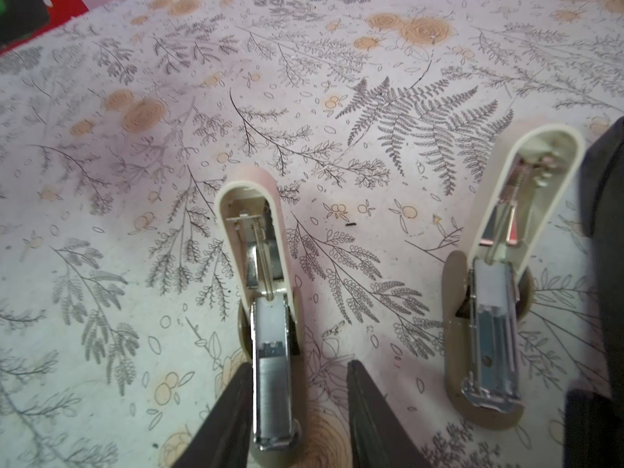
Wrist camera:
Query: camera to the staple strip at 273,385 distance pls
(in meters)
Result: Close to 0.109 meters.
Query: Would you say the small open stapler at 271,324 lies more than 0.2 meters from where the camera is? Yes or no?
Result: no
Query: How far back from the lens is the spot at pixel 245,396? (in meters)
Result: Maybe 0.080 meters.
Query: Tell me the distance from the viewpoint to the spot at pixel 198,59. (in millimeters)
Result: It's 253 millimeters away.
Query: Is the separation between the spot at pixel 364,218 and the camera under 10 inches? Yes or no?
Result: yes
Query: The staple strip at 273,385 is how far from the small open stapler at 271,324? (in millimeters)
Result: 22 millimeters
